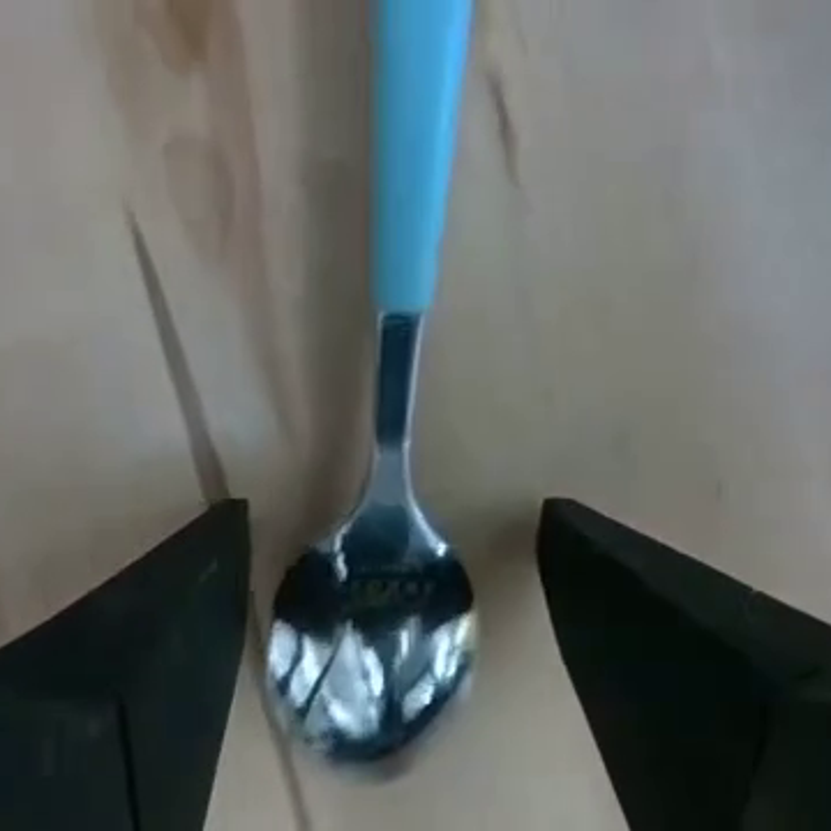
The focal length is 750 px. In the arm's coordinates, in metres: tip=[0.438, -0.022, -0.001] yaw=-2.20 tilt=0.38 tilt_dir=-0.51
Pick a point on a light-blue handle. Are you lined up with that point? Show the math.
Light-blue handle: at (409, 151)
Going straight down, the gripper lands at: (414, 535)
Offset right in the image ≈ -0.001 m
Offset up in the image ≈ 0.051 m
Image right, in the arm's axes = (cos(yaw), sin(yaw)) = (cos(-2.20), sin(-2.20)) = (-0.589, -0.808)
Image up, in the arm's axes = (-sin(yaw), cos(yaw)) = (0.808, -0.589)
Move = offset right · image right + offset up · image up = -0.001 · (-0.589, -0.808) + 0.051 · (0.808, -0.589) = (0.042, -0.029) m
Goal = tip + move = (0.438, -0.022) + (0.042, -0.029) = (0.480, -0.051) m
Length of the move = √(0.042² + (-0.029)²) = 0.051 m
Lined up (within 0.02 m)? 0.051 ≥ 0.02, so no
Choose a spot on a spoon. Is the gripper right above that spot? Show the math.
Spoon: at (370, 649)
Going straight down, the gripper lands at: (414, 535)
Offset right in the image ≈ -0.006 m
Offset up in the image ≈ -0.016 m
Image right, in the arm's axes = (cos(yaw), sin(yaw)) = (cos(-2.20), sin(-2.20)) = (-0.589, -0.808)
Image up, in the arm's axes = (-sin(yaw), cos(yaw)) = (0.808, -0.589)
Move = offset right · image right + offset up · image up = -0.006 · (-0.589, -0.808) + (-0.016) · (0.808, -0.589) = (-0.009, 0.014) m
Goal = tip + move = (0.438, -0.022) + (-0.009, 0.014) = (0.429, -0.008) m
Length of the move = √((-0.009)² + 0.014²) = 0.017 m
Lined up (within 0.02 m)? 0.017 < 0.02, so yes
